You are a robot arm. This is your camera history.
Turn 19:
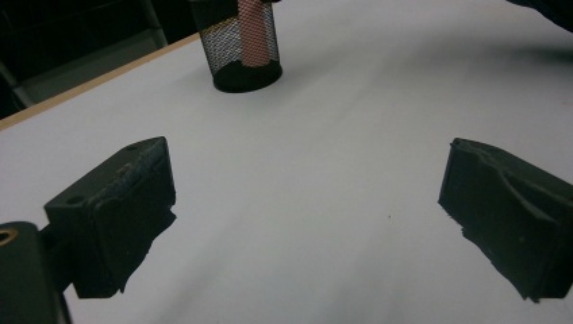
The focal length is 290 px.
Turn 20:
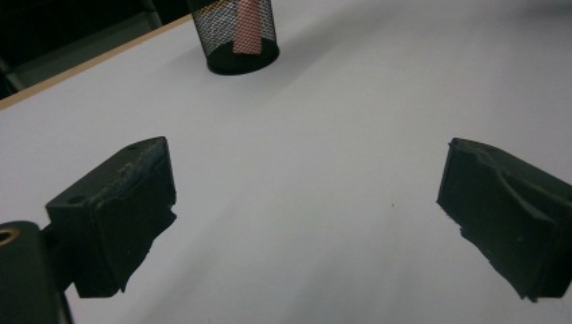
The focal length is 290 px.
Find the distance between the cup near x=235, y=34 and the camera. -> 0.29 m
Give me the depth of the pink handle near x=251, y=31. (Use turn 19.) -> 0.29 m
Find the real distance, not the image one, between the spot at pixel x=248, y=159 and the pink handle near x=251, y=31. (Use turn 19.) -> 0.14 m
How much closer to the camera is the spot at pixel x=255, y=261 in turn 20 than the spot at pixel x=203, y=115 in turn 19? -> 0.15 m
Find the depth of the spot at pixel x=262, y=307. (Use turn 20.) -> 0.13 m
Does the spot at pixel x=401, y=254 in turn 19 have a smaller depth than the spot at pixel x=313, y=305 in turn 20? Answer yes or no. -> No
